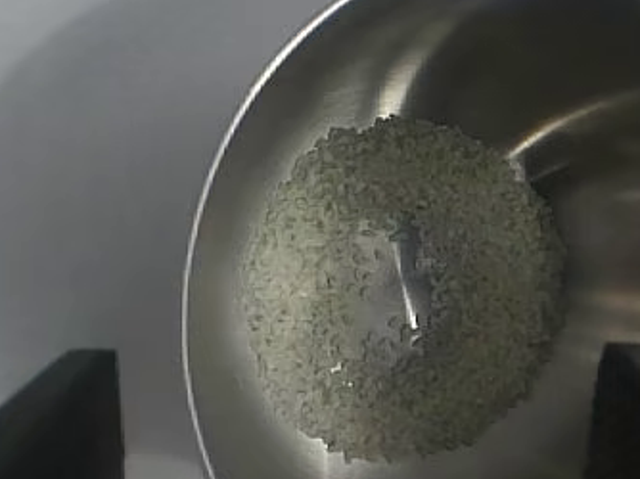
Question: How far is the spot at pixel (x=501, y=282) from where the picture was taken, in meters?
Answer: 0.388 meters

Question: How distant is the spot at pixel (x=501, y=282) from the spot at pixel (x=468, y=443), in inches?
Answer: 2.5 inches

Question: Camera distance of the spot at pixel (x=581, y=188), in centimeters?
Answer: 37.4 centimeters

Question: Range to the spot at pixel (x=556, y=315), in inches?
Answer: 15.2 inches

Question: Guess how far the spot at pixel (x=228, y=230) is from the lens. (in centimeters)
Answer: 37.0 centimeters

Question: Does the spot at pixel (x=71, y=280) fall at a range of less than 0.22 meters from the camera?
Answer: No

